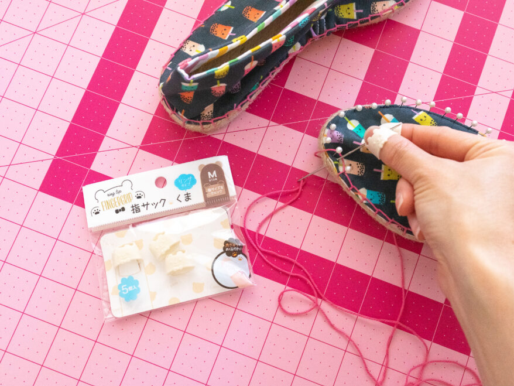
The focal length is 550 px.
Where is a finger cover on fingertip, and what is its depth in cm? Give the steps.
Location: (381, 137)
Endpoints: (369, 150), (400, 123)
Size in the image = sqrt((400 - 369)^2 + (150 - 123)^2) = 41 px
Actual size: about 2.7 cm
Depth = focal length * actual size / size in the image = 550 * 2.7 / 41 = 36.2 cm
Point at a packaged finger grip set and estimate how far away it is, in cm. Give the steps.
Location: (166, 236)
Endpoints: (99, 271), (234, 207)
Size in the image = sqrt((234 - 99)^2 + (271 - 207)^2) = 149 px
Actual size: about 10.8 cm
Depth = focal length * actual size / size in the image = 550 * 10.8 / 149 = 39.9 cm
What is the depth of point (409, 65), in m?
0.427
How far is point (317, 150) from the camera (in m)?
0.416
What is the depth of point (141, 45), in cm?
42.1
